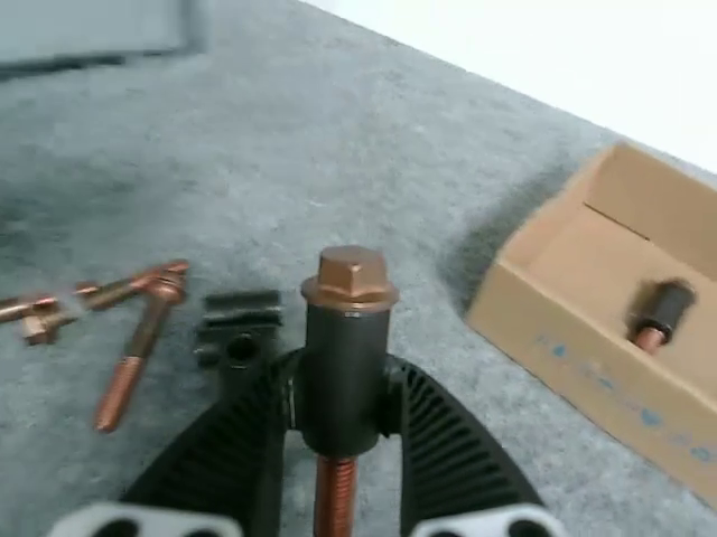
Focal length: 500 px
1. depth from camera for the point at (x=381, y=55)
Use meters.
0.480 m
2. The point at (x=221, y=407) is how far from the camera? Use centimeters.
10.1 cm
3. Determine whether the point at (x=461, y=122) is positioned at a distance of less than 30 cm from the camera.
No
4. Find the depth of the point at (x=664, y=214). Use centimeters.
31.1 cm
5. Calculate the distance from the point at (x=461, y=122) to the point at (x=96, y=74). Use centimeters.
28.5 cm
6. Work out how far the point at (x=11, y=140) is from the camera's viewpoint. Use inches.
12.4 in
